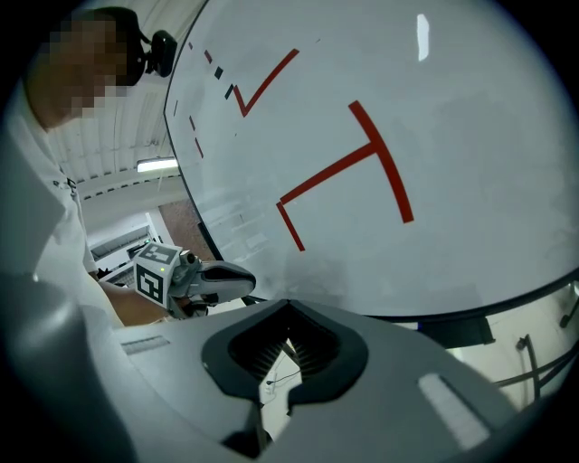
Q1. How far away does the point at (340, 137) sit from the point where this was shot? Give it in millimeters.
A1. About 113 mm.

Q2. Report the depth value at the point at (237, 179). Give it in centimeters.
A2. About 22.8 cm.

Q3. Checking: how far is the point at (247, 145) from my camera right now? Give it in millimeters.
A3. About 182 mm.

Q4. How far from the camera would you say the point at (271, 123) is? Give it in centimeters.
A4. About 14.5 cm.

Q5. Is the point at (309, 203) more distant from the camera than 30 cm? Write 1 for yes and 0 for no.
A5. 0

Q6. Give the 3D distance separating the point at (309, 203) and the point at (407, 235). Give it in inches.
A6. About 4.5 in.

